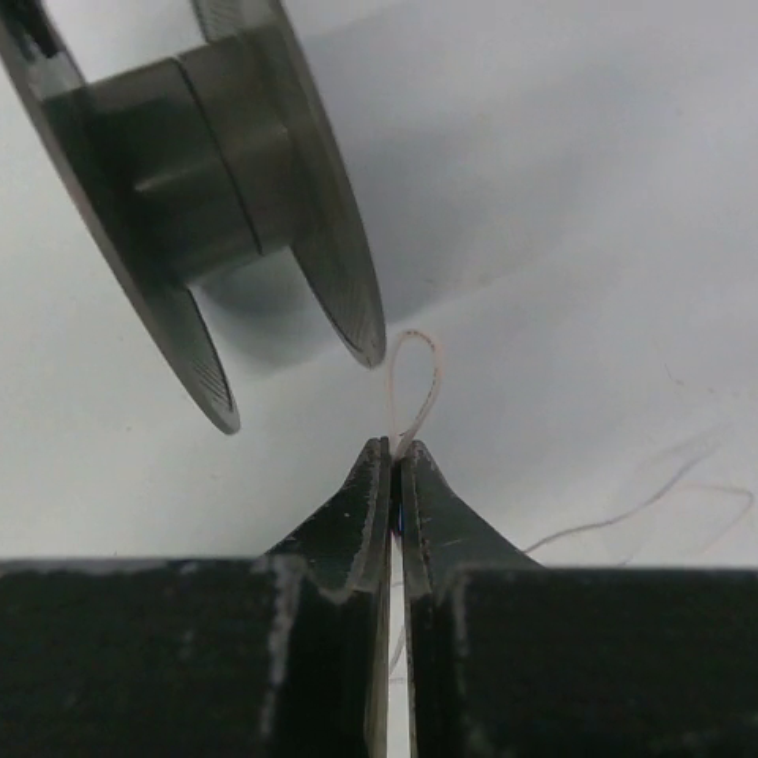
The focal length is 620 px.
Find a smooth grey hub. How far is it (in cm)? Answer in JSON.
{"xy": [196, 158], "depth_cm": 22.9}
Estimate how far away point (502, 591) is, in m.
0.034
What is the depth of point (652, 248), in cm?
37.2
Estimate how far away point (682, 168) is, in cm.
37.7
